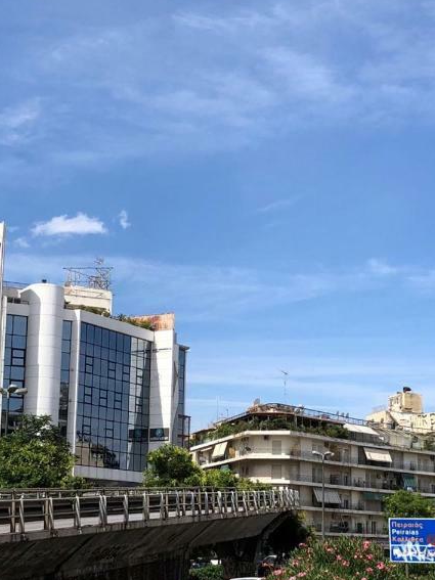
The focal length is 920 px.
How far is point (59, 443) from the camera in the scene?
61786mm

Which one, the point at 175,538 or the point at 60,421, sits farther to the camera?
the point at 60,421

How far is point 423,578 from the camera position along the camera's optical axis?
2293 cm

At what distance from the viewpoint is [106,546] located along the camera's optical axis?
32565 mm

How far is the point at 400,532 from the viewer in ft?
97.6

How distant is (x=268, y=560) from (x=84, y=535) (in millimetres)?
32845

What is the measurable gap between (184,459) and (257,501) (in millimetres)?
12429

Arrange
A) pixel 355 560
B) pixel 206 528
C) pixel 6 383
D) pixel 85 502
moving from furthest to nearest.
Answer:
pixel 6 383 > pixel 206 528 > pixel 85 502 > pixel 355 560

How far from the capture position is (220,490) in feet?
161

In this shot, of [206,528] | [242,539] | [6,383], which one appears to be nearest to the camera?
[206,528]

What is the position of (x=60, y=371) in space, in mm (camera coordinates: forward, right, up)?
(78688, -13508, -7063)

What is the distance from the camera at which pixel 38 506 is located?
32.3m

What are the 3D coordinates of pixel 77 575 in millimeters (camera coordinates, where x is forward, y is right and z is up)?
(31461, -4898, -9974)

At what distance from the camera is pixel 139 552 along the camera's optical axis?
120 ft

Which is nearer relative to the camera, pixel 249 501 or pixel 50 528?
pixel 50 528

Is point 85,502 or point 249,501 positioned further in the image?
point 249,501

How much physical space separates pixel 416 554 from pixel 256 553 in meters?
29.0

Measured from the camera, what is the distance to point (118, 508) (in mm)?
35124

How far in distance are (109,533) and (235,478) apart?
43.1 metres

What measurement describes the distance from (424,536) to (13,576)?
1306 cm

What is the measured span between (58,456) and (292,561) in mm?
39658

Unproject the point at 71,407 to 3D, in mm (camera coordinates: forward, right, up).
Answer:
(78946, -12693, -10204)

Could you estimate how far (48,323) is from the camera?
7886 centimetres
